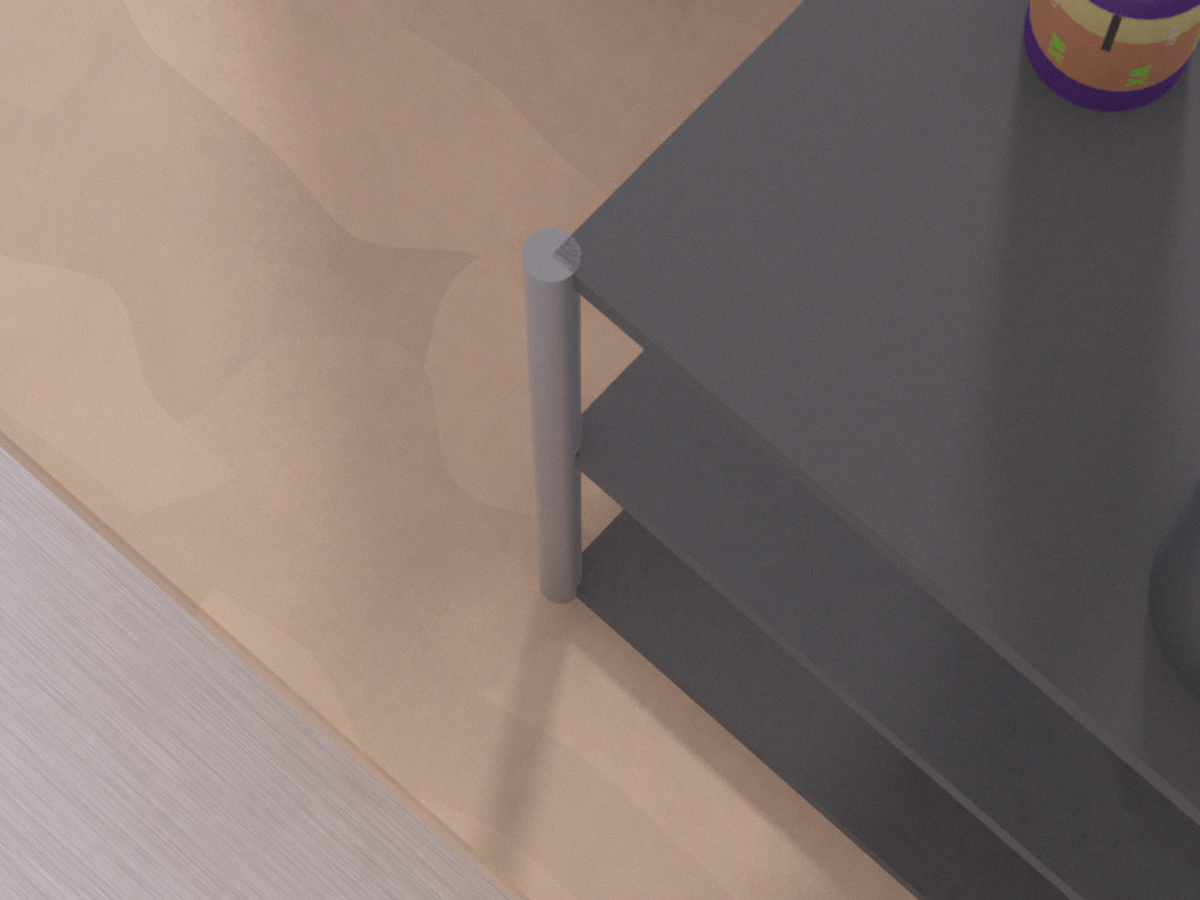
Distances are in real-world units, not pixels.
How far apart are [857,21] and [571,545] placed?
30.5 cm

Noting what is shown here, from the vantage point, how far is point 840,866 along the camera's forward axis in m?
1.21

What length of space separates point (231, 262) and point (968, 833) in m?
0.39

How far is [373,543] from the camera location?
124.9 centimetres

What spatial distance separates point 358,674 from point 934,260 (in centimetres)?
41.0

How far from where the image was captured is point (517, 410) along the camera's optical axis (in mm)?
1267

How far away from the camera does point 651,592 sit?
1230mm

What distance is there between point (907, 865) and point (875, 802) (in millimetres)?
28

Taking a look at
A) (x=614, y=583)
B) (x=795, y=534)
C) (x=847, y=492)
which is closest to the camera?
(x=847, y=492)

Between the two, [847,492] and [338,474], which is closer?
[847,492]

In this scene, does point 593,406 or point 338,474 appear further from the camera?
point 338,474

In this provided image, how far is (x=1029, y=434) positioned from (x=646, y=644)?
0.36 meters

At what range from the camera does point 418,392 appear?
1.27 m

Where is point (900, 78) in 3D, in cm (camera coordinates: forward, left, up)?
(92.3, -9.2, 11.3)

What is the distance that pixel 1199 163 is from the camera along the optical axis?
3.001ft

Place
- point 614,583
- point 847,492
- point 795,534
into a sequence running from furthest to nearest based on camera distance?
point 614,583 > point 795,534 > point 847,492

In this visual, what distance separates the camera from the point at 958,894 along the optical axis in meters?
1.19

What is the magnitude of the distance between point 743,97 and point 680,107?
0.39 metres

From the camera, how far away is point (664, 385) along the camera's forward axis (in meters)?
1.07

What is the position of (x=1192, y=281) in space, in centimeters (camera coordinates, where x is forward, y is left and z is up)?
(90.3, -17.7, 5.0)

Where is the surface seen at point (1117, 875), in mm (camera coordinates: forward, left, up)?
(1020, -174, -143)

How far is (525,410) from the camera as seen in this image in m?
1.27
